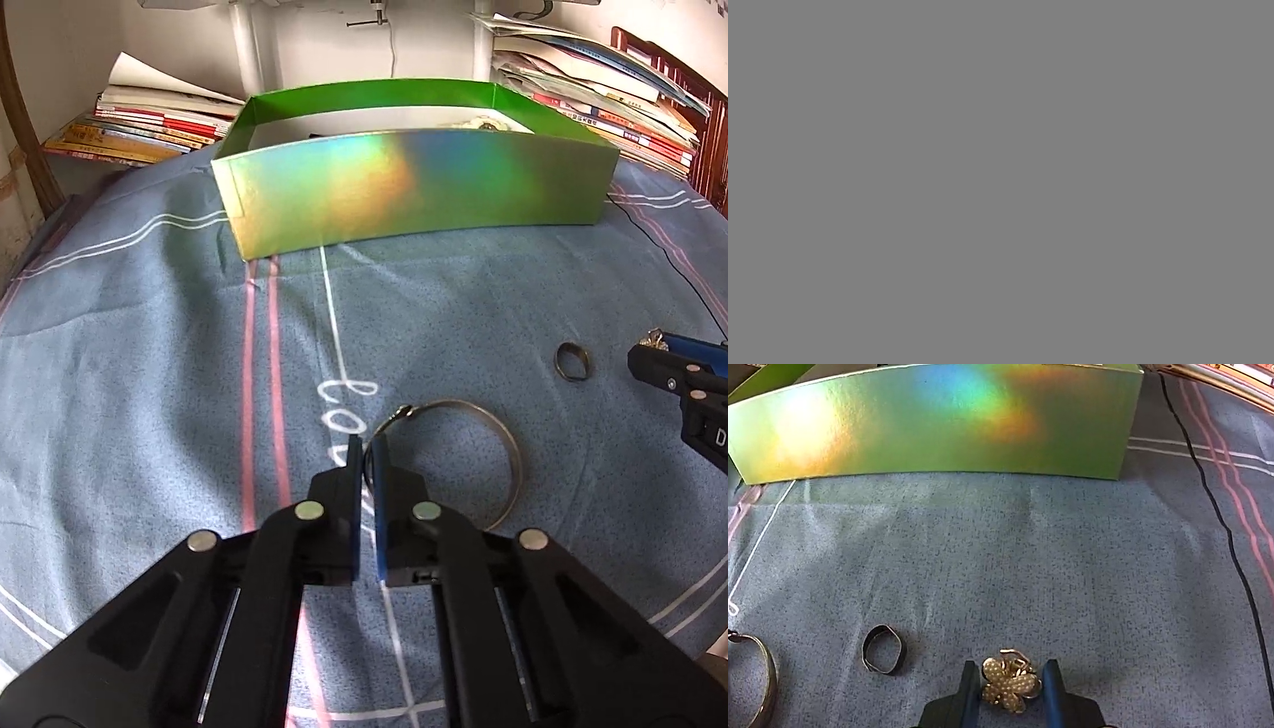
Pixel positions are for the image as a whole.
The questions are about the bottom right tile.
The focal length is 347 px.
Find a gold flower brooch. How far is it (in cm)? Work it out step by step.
Pixel: (1010, 687)
Edge pixels: (983, 662), (1030, 698)
Size in the image = √((1030 − 983)² + (698 − 662)²) = 59 px
Physical size ≈ 2.2 cm
Depth = focal length × physical size / size in the image = 347 × 2.2 / 59 = 12.9 cm
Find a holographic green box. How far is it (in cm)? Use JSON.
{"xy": [934, 426], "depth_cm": 17.0}
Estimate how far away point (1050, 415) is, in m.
0.162
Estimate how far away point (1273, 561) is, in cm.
16.4
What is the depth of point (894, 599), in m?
0.152
